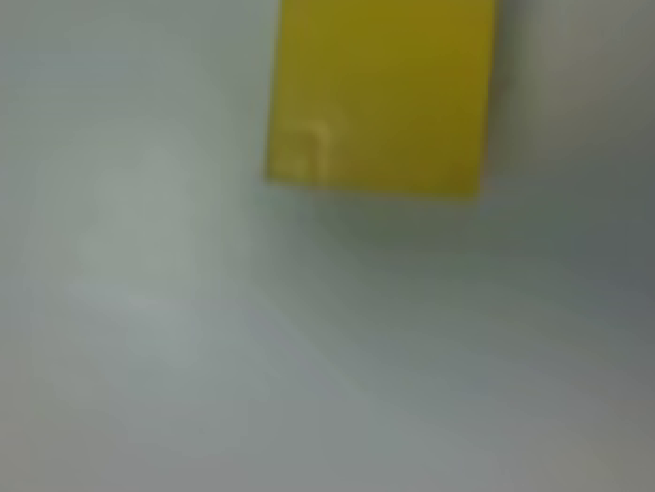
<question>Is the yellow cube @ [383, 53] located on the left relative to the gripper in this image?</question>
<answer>No.</answer>
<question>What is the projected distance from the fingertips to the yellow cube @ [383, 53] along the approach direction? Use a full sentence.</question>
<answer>For the fingertips to be even with the yellow cube @ [383, 53], the arm must advance 98 mm.</answer>
